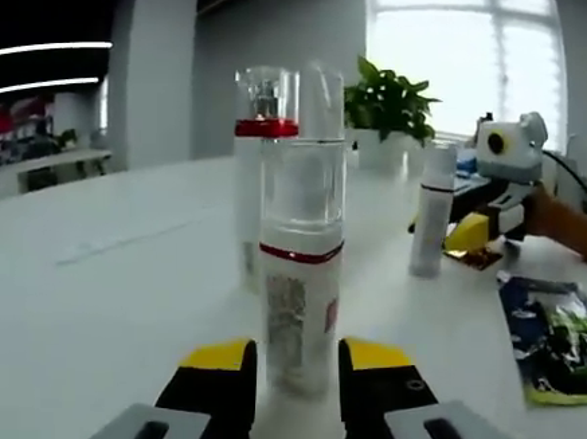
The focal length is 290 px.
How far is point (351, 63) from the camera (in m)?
2.291
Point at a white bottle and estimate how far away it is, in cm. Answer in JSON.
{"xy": [266, 89], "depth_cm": 18.2}
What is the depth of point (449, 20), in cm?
167.0
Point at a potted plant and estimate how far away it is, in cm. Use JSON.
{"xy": [386, 106], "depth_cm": 82.2}
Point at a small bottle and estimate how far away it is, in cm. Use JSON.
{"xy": [305, 169], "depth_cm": 9.1}
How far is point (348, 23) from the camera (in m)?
2.185
